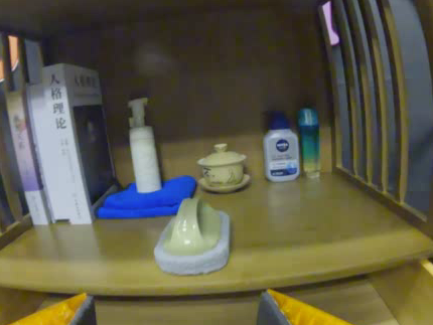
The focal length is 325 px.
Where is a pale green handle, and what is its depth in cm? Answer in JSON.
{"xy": [193, 238], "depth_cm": 29.6}
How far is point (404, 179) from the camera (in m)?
0.328
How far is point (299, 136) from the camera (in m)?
0.566
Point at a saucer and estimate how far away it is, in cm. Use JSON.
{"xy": [223, 189], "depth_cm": 53.2}
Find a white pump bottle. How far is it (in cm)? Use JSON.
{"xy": [142, 147], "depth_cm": 55.9}
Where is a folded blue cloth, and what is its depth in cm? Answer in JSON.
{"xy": [149, 200], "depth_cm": 48.5}
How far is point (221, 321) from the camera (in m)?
0.361
